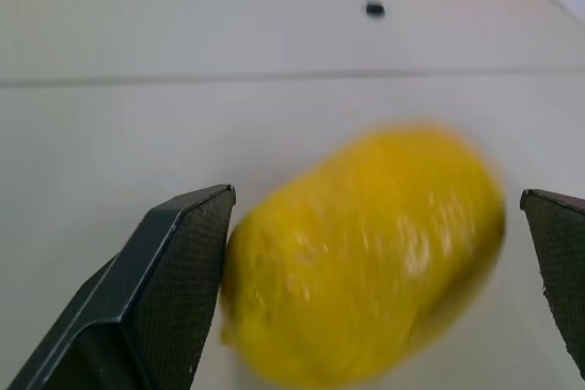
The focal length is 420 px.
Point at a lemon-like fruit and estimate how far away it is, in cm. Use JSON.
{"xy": [354, 264], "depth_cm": 8.0}
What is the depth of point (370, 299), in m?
0.08
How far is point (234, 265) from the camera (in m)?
0.08
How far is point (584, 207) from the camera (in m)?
0.08
